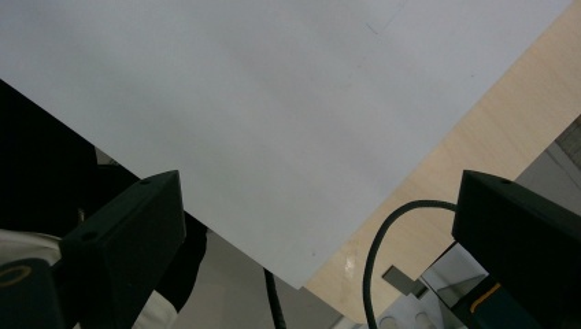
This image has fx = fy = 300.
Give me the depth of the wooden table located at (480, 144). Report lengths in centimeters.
35.2cm.
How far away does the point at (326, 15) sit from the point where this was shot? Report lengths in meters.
0.286m.
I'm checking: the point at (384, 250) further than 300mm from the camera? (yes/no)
Yes.
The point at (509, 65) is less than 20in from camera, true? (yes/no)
Yes.
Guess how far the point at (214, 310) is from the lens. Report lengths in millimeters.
1218mm.
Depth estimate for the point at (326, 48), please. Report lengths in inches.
11.5in.
